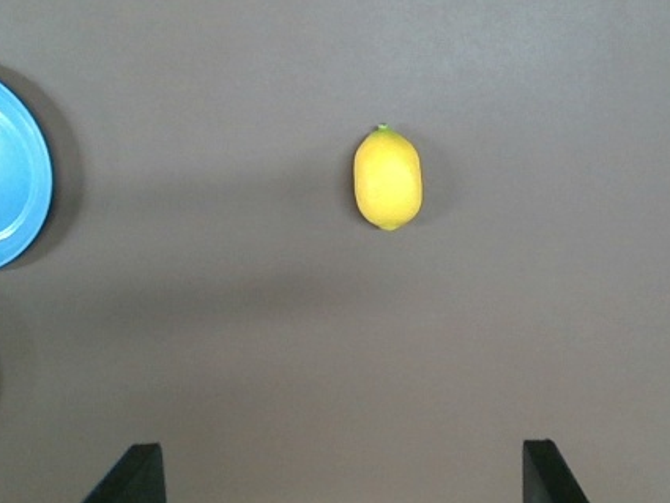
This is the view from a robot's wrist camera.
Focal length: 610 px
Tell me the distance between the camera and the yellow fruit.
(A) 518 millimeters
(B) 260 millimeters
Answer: A
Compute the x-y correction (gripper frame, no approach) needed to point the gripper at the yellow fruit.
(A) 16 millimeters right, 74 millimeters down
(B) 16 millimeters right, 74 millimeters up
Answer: B
